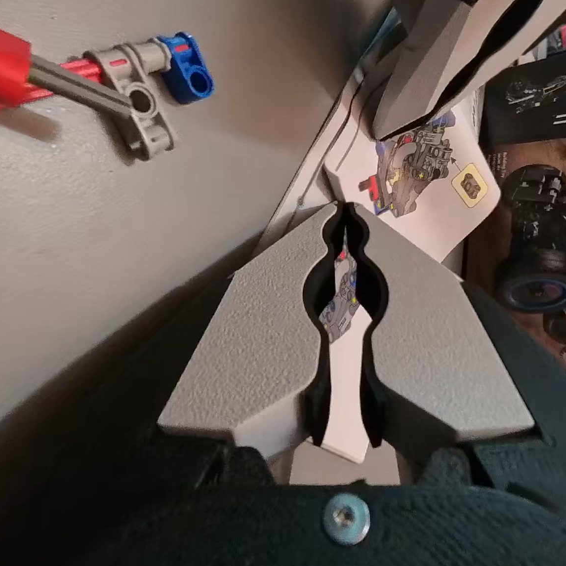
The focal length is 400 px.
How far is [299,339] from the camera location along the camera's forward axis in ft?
0.266

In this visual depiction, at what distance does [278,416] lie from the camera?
0.071 m

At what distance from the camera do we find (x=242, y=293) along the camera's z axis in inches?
3.69

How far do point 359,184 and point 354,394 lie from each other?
0.291 ft

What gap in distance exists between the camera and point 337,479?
6.56 inches

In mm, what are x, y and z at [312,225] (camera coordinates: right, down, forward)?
(10, -17, 114)

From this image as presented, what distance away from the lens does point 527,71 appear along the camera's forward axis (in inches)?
9.72

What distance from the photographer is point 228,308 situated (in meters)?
0.091

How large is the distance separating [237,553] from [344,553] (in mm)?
12

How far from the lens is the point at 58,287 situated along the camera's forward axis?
0.291ft

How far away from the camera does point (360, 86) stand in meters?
0.156

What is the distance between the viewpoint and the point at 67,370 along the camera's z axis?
92mm

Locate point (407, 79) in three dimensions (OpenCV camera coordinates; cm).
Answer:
(4.6, -7.5, 13.2)

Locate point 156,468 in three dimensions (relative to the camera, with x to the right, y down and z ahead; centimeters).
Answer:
(-1.7, 2.6, 6.5)
